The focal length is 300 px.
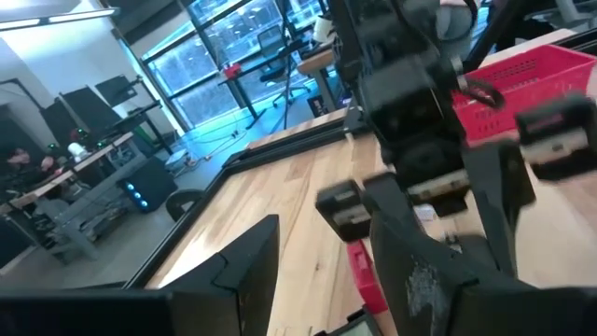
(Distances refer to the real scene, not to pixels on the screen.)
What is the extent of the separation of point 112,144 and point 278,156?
3609 mm

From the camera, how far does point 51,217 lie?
306.0cm

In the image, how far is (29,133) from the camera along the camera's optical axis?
3541 millimetres

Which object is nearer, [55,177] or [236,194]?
[236,194]

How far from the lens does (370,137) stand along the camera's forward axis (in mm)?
554

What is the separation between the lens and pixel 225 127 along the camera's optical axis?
4.860m

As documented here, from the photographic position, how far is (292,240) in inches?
15.75

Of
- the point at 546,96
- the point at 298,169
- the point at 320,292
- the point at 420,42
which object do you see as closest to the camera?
the point at 420,42

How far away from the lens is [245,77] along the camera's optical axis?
4684 mm

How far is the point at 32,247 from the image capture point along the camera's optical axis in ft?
11.143

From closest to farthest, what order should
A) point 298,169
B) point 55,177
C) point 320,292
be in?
point 320,292
point 298,169
point 55,177

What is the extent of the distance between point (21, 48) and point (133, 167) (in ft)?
6.583

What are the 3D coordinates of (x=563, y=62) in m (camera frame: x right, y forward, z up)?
(0.334, 0.379, 0.138)

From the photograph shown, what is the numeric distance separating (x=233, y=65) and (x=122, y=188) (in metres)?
2.379

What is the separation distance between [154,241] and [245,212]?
266.0 cm

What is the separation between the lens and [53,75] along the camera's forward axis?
383.3 centimetres

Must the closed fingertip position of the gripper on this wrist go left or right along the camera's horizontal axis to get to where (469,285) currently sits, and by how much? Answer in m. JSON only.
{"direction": "right", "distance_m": 0.023}

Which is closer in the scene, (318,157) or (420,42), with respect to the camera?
(420,42)

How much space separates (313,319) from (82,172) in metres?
3.881

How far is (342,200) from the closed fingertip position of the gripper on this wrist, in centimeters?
12.3

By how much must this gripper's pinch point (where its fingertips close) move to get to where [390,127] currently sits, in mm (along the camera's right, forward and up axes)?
(51, 96, 49)

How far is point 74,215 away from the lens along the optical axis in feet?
10.332

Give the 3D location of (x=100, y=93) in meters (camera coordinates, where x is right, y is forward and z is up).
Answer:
(-2.576, 3.857, 0.993)

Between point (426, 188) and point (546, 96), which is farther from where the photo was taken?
point (546, 96)

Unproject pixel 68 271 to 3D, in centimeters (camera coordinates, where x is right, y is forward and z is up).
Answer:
(-242.2, 312.4, -104.8)

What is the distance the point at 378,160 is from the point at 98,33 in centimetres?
531.8

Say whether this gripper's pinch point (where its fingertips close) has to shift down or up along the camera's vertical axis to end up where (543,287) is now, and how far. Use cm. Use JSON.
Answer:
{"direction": "down", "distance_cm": 6.5}
